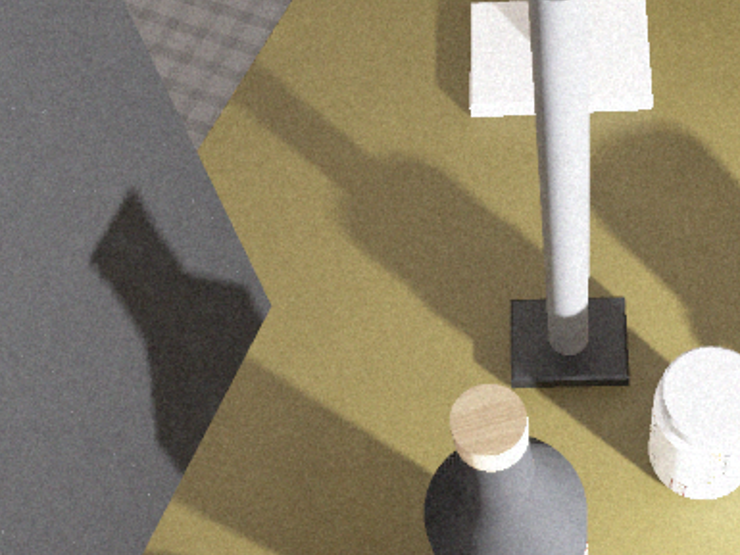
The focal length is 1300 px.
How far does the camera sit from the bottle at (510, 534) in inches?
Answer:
21.9 inches
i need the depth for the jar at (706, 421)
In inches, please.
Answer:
27.4 inches
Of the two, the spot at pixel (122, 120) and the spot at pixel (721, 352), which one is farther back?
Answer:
the spot at pixel (721, 352)
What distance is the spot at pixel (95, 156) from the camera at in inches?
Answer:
21.2 inches
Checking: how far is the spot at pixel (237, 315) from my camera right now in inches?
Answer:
28.4 inches
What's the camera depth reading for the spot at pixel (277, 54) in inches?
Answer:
38.5 inches
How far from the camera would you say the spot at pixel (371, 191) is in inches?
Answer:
35.8 inches
